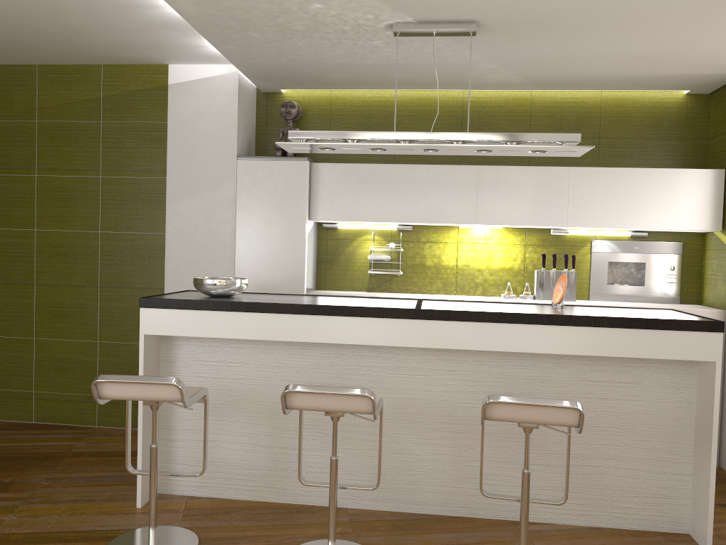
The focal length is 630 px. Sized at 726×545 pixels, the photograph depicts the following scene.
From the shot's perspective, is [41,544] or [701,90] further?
[701,90]

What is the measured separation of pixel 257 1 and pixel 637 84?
9.25 ft

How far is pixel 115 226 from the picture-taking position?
4759 millimetres

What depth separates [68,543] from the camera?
296 centimetres

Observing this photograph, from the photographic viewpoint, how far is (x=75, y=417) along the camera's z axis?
485 centimetres

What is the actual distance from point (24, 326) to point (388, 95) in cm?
336

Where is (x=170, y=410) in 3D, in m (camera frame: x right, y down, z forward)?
(-1.09, 0.78, 3.56)

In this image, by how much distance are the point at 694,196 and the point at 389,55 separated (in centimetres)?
236

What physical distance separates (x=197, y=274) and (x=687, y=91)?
389cm

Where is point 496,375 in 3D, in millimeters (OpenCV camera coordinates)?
(713, 551, 3356)

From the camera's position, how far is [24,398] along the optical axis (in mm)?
4888

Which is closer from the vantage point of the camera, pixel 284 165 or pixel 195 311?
pixel 195 311

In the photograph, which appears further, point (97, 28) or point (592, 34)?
point (97, 28)

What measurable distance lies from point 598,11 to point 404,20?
0.99 metres

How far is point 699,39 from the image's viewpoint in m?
3.55

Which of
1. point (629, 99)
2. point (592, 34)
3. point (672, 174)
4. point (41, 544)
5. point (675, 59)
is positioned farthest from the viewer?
point (629, 99)

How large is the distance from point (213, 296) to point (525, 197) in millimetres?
2353

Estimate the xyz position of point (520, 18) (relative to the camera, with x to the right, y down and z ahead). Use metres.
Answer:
(0.83, -1.34, 3.32)

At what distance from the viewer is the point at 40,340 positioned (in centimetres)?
486

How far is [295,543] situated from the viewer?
120 inches

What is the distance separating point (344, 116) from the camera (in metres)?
5.01

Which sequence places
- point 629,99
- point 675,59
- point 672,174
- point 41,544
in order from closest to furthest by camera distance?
point 41,544 < point 675,59 < point 672,174 < point 629,99

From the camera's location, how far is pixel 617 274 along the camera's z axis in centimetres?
481
